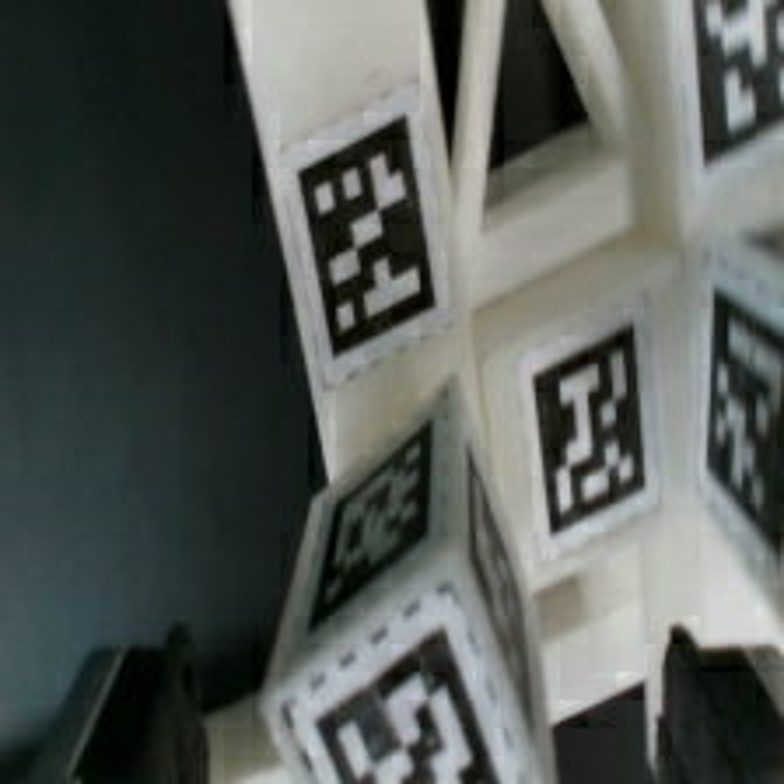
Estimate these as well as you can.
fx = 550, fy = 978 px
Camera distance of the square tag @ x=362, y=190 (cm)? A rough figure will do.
It's 10 centimetres away.
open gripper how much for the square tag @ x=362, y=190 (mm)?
The square tag @ x=362, y=190: about 26 millimetres.
